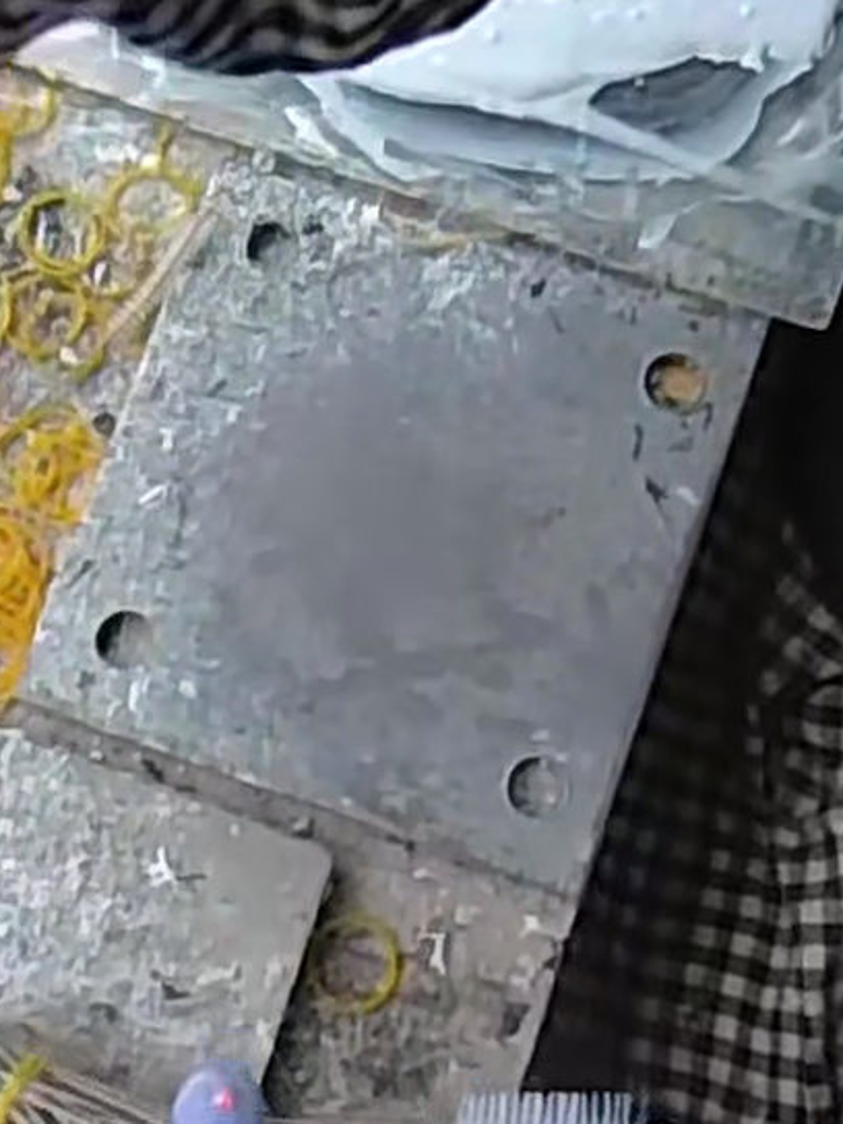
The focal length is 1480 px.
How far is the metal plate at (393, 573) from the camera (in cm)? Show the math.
Endpoints: (498, 242), (307, 806)
Real size ≈ 19.7 cm
Size in pixels = √((498 - 307)² + (806 - 242)²) = 595 px
Distance from the camera = focal length × real size / size in pixels = 1480 × 19.7 / 595 = 49.0 cm
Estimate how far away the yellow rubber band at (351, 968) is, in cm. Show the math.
Endpoints: (357, 910), (357, 1015)
Real size ≈ 3.3 cm
Size in pixels = 1015 - 910 = 105 px
Distance from the camera = focal length × real size / size in pixels = 1480 × 3.3 / 105 = 46.5 cm
